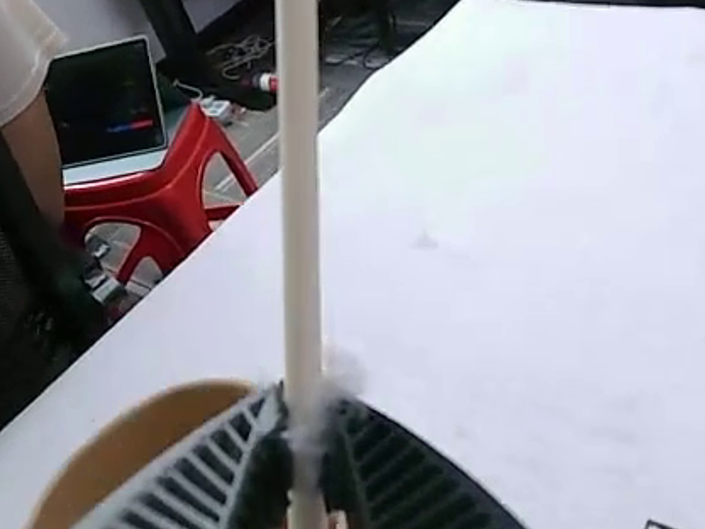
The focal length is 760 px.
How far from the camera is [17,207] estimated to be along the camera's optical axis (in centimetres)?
60.8

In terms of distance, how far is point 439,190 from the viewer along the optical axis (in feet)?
1.704

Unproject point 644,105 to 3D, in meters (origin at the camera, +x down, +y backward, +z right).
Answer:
(-0.107, -0.522, 0.198)

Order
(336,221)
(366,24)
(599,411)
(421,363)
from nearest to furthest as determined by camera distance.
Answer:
(599,411) → (421,363) → (336,221) → (366,24)

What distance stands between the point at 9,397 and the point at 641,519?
1.775ft

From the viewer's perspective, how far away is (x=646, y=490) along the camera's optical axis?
0.331m

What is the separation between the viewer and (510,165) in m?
0.517

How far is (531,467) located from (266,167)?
168.2 centimetres

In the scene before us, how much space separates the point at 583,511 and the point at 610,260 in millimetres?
153

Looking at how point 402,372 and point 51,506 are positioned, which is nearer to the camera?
point 51,506

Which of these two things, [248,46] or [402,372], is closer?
[402,372]

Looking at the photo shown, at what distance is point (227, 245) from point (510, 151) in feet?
0.685

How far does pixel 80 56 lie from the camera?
4.252 feet

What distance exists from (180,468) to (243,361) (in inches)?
14.06

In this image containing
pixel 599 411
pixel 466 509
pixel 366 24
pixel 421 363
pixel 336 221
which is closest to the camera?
pixel 466 509

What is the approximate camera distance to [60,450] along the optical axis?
0.449 m

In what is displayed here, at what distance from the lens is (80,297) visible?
70.4 cm

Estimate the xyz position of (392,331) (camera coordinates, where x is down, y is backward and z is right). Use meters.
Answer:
(0.039, -0.440, 0.023)

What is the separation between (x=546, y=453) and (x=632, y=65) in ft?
1.079

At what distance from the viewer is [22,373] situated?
676 millimetres

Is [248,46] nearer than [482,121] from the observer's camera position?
No

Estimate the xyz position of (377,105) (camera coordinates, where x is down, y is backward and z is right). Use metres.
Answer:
(-0.129, -0.621, 0.020)

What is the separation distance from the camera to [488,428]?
0.376 meters
